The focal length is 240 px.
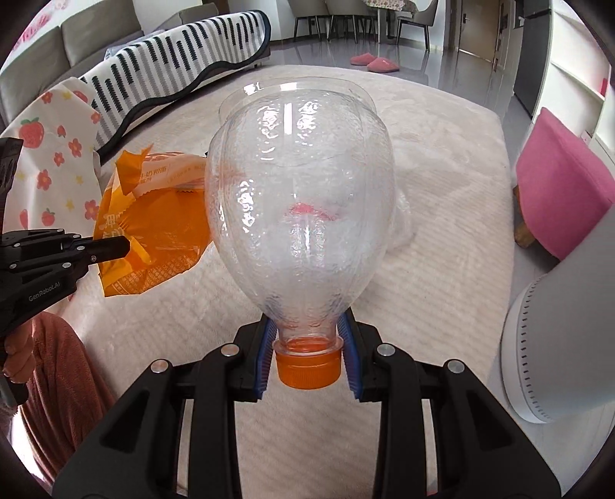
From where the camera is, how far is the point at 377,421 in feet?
0.685

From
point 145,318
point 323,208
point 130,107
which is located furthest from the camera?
point 130,107

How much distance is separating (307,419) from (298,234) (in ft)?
0.811

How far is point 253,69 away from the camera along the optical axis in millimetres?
1176

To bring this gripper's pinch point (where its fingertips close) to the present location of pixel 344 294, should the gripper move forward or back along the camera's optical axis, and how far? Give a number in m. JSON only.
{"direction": "back", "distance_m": 0.040}

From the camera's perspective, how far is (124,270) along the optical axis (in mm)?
149

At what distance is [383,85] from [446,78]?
703 mm

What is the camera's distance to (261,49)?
1017 millimetres

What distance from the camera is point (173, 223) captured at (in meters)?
0.148

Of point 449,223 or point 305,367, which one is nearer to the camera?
point 305,367

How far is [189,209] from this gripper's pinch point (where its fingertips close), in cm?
10.7

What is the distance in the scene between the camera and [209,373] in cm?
6.2

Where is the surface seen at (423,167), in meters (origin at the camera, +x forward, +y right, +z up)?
(0.450, 0.251, 0.172)

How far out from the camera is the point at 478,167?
44.6 centimetres

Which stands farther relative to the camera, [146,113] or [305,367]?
[146,113]

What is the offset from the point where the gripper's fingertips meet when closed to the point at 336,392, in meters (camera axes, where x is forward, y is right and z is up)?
(0.106, 0.033, -0.133)

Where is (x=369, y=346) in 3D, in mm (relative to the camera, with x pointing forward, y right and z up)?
(82, 24, -38)

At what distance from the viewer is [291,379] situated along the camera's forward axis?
0.091m

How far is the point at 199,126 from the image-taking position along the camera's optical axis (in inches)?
26.74

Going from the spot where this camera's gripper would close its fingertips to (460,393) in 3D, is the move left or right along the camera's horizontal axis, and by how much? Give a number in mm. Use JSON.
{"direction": "right", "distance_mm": 45}

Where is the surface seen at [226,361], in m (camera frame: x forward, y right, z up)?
(0.070, -0.027, -0.039)

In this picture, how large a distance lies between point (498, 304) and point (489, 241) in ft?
0.394

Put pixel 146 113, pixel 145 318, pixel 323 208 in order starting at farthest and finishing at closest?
pixel 146 113 → pixel 145 318 → pixel 323 208

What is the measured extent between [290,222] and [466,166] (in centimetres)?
56.5

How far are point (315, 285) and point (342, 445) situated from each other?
0.243m

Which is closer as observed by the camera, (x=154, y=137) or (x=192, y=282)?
(x=192, y=282)
